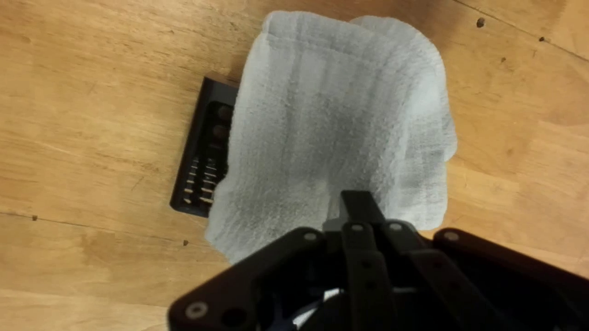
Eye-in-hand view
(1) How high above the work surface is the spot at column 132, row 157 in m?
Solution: 0.000m
